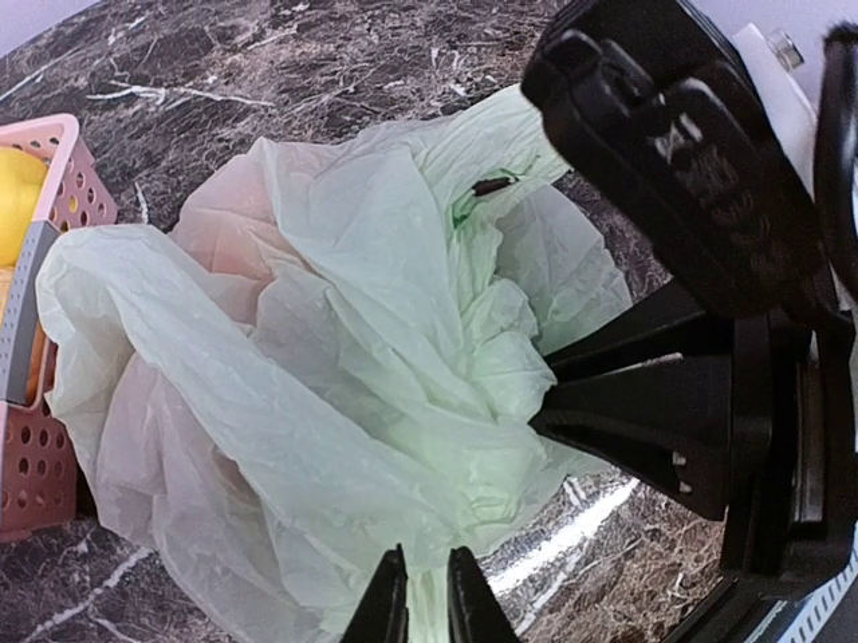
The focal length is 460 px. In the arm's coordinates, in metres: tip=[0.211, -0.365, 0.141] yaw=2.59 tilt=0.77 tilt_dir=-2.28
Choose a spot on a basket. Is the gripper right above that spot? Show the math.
Basket: pixel (36, 454)
Spot straight below the gripper: (416, 553)
Error right in the picture ≈ -0.168 m
Error up in the picture ≈ 0.018 m
Picture right, in the arm's axes = (cos(yaw), sin(yaw)) = (cos(2.59), sin(2.59)) = (-0.852, 0.524)
Picture up, in the arm's axes = (-sin(yaw), cos(yaw)) = (-0.524, -0.852)
Move = error right × picture right + error up × picture up = -0.168 × (-0.852, 0.524) + 0.018 × (-0.524, -0.852) = (0.134, -0.103) m
Goal = tip + move = (0.211, -0.365) + (0.134, -0.103) = (0.345, -0.468) m
Length of the move = √(0.134² + (-0.103)²) = 0.169 m
Lined up (within 0.02 m)? 0.169 ≥ 0.02, so no
